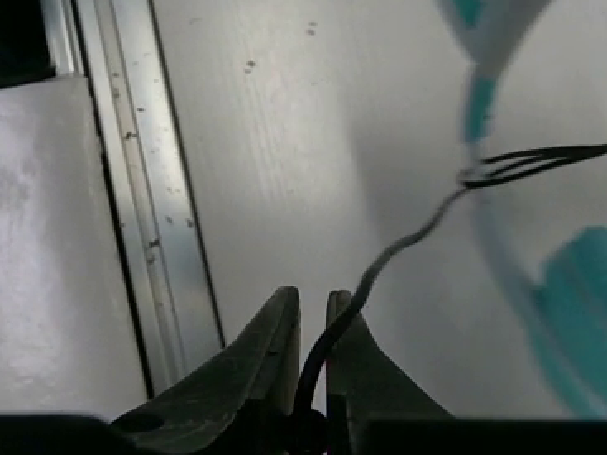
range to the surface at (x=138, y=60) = 36 centimeters
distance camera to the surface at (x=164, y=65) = 36 centimeters
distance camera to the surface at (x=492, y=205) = 36 centimeters
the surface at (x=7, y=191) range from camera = 33 centimeters
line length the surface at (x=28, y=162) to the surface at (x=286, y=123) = 13 centimeters
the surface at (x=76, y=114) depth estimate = 34 centimeters
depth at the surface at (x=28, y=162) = 34 centimeters
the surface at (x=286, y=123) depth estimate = 36 centimeters
